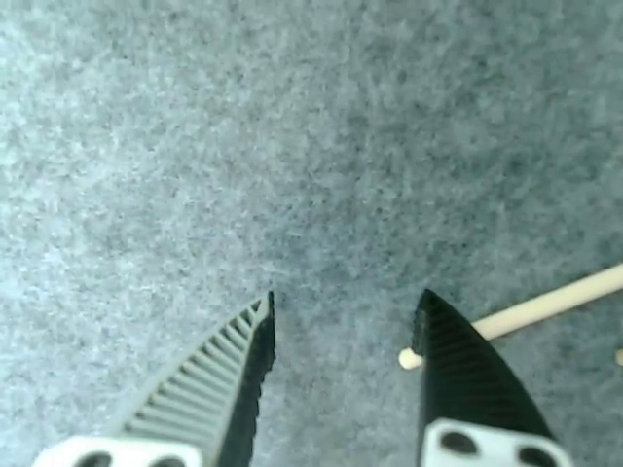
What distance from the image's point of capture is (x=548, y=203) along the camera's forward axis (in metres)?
0.12

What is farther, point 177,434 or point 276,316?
point 276,316

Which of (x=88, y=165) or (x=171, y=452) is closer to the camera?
(x=171, y=452)

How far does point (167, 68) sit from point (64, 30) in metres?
0.03

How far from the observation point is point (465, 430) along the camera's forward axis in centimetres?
7.6

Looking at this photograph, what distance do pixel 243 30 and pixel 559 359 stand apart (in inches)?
4.89

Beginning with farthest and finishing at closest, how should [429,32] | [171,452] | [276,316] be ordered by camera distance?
[276,316], [429,32], [171,452]

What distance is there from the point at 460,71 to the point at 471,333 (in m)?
0.06

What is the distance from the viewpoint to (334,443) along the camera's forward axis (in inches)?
5.42

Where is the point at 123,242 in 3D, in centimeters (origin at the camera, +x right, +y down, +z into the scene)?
(-5.3, 0.2, 12.6)

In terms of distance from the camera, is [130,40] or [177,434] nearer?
[177,434]

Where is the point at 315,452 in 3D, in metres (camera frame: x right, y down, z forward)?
(0.002, 0.069, 0.139)

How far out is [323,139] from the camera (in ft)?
0.38

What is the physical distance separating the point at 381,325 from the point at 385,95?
0.06 m

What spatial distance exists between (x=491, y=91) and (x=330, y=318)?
7.4 centimetres

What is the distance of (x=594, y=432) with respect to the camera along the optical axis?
0.427 feet

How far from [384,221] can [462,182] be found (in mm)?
23

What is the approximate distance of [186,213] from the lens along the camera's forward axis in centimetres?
12.3

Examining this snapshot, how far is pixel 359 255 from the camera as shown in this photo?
122 millimetres

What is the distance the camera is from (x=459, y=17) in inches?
4.17

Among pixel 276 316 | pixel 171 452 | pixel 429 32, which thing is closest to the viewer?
pixel 171 452

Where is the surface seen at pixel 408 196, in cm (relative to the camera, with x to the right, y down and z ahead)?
(2.6, -1.0, 11.8)

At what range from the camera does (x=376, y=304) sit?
0.412ft
